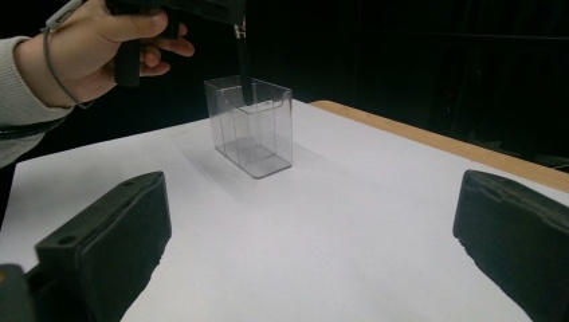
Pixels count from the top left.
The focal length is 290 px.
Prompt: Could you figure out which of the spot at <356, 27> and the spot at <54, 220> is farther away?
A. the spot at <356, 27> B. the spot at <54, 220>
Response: A.

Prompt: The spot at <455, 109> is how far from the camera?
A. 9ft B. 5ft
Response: B.

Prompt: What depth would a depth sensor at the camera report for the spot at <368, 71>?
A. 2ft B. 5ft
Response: B.

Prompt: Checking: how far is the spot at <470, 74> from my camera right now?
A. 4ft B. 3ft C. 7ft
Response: A.

